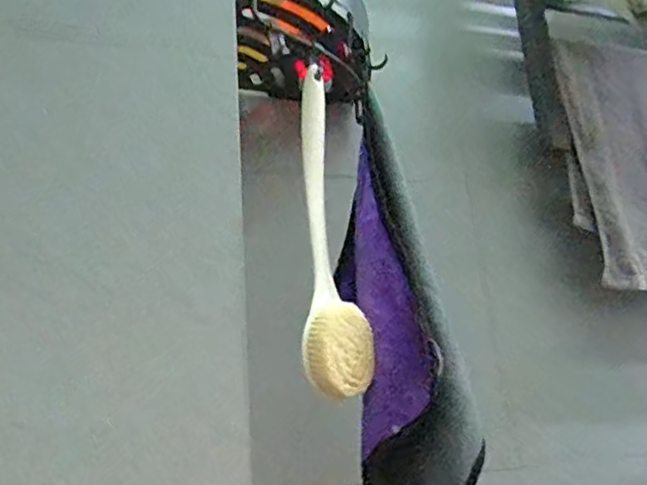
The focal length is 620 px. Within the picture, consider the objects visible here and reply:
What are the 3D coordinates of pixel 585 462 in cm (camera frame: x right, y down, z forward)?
(34.7, 29.1, 81.5)

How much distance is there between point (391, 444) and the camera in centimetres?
55.6

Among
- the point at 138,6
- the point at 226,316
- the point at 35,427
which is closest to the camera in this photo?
the point at 35,427

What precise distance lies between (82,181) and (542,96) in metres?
0.711

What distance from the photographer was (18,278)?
0.461m

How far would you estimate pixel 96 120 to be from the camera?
53.6cm

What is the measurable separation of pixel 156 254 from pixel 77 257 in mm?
59

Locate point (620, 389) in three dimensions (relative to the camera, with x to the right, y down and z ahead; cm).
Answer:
(41.0, 20.3, 84.9)

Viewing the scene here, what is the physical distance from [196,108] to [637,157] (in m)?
0.601

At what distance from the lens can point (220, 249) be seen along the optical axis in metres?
0.511

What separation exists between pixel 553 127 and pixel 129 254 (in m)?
0.676

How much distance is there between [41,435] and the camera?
1.436ft

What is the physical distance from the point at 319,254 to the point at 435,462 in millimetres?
219

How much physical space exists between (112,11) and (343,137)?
381 mm

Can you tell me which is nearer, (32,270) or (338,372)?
(32,270)

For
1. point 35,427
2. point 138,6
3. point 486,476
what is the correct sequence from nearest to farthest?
1. point 35,427
2. point 138,6
3. point 486,476

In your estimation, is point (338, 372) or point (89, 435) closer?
point (89, 435)

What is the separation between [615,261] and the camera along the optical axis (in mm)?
850

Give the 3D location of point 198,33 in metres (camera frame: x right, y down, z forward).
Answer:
(-0.117, -0.195, 0.576)

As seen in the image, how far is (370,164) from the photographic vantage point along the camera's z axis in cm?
63.4

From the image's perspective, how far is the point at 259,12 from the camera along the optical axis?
0.676 metres

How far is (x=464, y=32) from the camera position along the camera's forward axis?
111.9 centimetres

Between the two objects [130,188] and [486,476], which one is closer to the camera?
[130,188]
